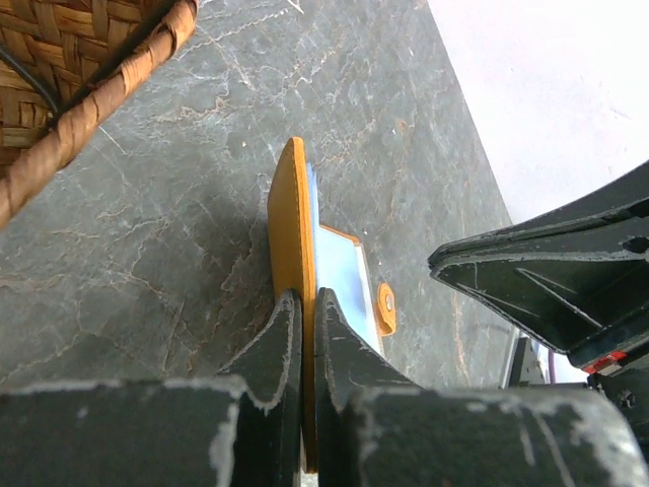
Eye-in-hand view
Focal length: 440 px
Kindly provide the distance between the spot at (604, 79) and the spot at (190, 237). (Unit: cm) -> about 59.0 cm
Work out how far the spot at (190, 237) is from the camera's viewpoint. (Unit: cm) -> about 18.0 cm
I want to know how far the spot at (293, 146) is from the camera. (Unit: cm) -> about 14.4 cm
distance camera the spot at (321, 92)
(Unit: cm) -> about 29.5 cm
